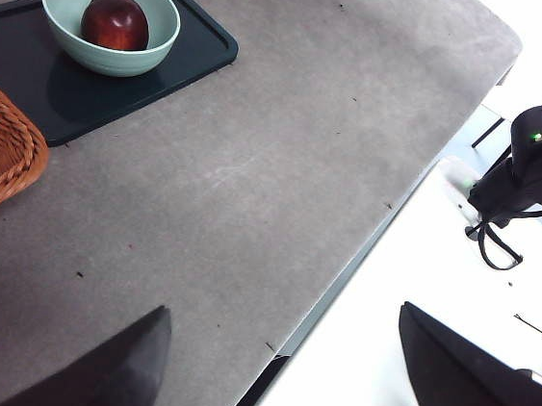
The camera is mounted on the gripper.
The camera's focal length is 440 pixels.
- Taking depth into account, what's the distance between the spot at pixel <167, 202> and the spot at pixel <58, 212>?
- 8.6 cm
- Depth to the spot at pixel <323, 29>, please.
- 63.0 cm
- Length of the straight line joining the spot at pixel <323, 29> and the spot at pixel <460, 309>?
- 42.1 cm
